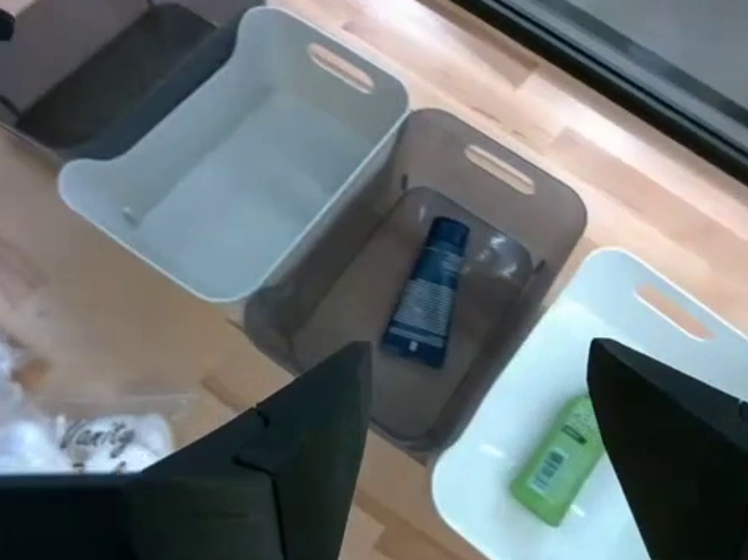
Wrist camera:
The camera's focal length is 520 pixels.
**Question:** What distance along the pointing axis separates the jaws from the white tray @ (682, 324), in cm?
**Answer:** 21.4 centimetres.

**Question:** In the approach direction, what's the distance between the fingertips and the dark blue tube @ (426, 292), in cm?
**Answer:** 24.1 centimetres.

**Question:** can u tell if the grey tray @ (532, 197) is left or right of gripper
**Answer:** Right.

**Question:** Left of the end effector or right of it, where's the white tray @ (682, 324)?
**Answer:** Right.

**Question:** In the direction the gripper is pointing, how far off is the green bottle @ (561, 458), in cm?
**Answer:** 16.8 centimetres.

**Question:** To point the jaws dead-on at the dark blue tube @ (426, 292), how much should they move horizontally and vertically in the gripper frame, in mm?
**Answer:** 22 millimetres to the left, 79 millimetres down.

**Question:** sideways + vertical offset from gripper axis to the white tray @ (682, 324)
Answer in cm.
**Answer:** 14.8 centimetres to the right, 9.0 centimetres down.

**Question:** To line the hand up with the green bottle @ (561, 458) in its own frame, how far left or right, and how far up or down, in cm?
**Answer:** 6.4 centimetres to the right, 16.2 centimetres down.

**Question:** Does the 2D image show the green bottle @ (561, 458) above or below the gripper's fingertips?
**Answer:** Below.

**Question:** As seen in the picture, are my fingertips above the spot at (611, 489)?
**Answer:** Yes.

